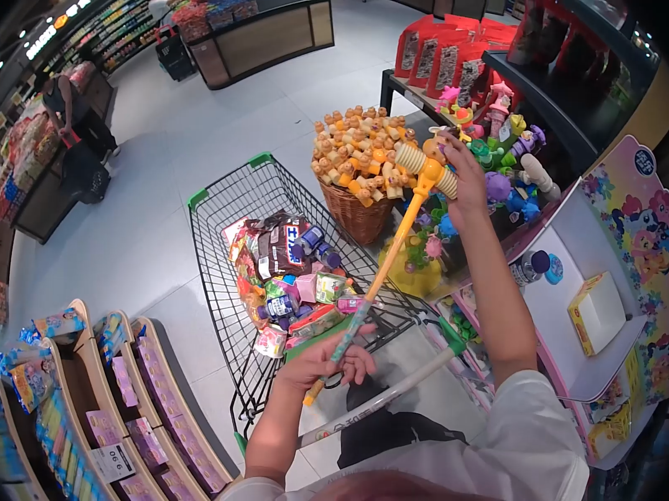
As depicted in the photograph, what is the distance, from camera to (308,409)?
3.899 ft

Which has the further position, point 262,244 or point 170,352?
point 170,352

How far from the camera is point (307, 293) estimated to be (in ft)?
2.721

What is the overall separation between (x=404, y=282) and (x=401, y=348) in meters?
0.345

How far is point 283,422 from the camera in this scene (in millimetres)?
358

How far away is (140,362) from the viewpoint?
3.282 feet

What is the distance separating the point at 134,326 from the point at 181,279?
48.4cm

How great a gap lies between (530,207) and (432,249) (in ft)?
1.254

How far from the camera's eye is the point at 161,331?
1275 millimetres

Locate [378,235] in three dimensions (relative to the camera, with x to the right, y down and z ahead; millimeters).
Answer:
(236, -78, 1370)

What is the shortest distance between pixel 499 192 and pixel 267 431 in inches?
23.83

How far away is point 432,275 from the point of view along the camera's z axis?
132.6 centimetres

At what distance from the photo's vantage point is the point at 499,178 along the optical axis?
0.407 meters

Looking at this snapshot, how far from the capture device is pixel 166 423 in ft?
2.884

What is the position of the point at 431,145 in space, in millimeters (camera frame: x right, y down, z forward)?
(139, -150, 326)

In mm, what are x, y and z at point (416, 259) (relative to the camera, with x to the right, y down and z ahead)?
(394, 42, 1199)

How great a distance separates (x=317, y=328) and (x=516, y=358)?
595 mm

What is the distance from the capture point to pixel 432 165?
0.334 m

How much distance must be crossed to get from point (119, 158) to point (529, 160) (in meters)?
2.910
